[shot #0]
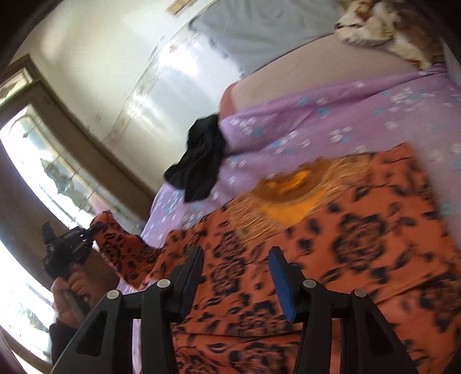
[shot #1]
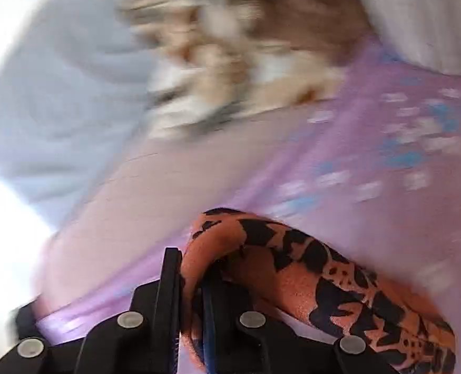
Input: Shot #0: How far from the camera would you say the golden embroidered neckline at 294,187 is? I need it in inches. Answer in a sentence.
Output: From the lens, the golden embroidered neckline at 294,187 is about 11.8in away.
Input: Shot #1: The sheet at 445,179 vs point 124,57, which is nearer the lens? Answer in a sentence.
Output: Comparing the sheet at 445,179 with point 124,57, the nearer to the camera is the sheet at 445,179.
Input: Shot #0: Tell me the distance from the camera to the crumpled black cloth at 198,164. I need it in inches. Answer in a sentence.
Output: The depth of the crumpled black cloth at 198,164 is 22.6in.
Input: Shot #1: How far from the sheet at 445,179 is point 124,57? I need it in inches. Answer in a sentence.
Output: The straight-line distance between point 124,57 and the sheet at 445,179 is 22.7in.
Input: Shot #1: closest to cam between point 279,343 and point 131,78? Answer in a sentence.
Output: Between point 131,78 and point 279,343, the nearer to the camera turns out to be point 279,343.
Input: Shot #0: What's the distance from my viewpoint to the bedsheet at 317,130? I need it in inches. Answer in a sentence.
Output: Looking through the camera, the bedsheet at 317,130 is about 14.5in away.
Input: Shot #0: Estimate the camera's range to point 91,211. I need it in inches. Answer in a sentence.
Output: Measured from the camera, point 91,211 is 32.9in away.
